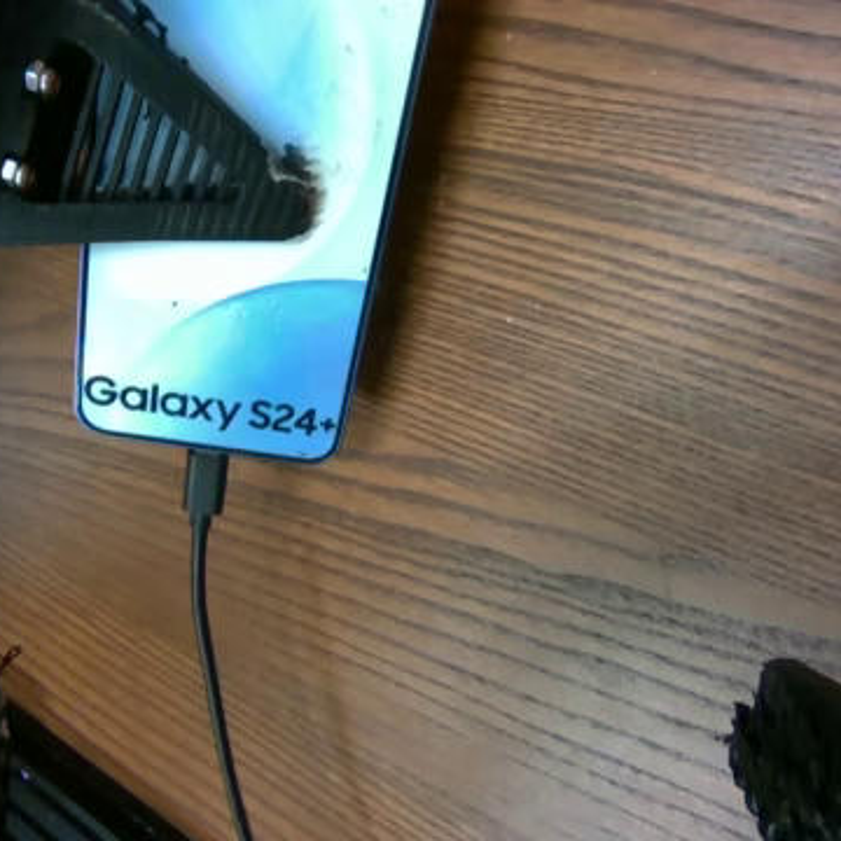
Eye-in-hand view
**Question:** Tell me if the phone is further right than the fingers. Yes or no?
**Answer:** No

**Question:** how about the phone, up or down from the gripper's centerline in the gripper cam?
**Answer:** Up

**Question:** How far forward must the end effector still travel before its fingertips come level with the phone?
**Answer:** Around 118 mm

